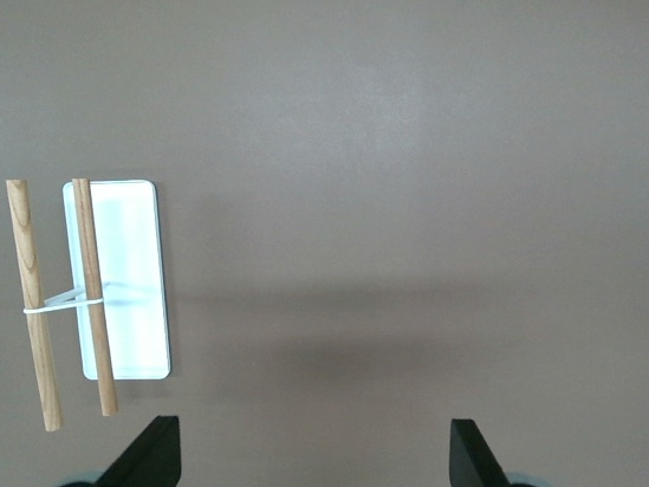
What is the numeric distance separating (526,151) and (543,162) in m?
0.022

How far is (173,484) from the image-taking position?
14.6 centimetres

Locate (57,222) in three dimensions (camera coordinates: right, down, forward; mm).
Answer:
(-316, -24, 555)

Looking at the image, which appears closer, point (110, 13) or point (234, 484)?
point (110, 13)

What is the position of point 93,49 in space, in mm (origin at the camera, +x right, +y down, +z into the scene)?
(-258, -218, 527)

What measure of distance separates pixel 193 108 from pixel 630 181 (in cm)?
50.1

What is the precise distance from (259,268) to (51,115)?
0.969ft

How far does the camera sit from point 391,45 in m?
0.502

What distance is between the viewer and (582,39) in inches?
19.12

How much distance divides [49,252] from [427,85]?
48.3 centimetres

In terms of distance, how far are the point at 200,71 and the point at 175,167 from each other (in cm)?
11.0

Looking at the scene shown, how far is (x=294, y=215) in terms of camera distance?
53.3 cm

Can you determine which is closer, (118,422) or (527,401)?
(527,401)

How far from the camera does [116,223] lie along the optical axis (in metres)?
0.542

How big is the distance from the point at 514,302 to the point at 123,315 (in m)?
0.464

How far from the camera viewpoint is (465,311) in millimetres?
531

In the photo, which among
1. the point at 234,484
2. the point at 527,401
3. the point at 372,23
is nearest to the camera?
the point at 372,23

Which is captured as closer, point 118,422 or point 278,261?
point 278,261

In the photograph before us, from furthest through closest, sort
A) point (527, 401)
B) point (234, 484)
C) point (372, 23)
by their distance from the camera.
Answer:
point (234, 484) > point (527, 401) > point (372, 23)

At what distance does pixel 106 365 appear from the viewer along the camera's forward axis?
0.461 m

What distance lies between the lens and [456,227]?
520 millimetres

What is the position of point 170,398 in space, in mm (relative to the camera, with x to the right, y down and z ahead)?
(-190, 193, 571)

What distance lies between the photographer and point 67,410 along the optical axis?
583mm
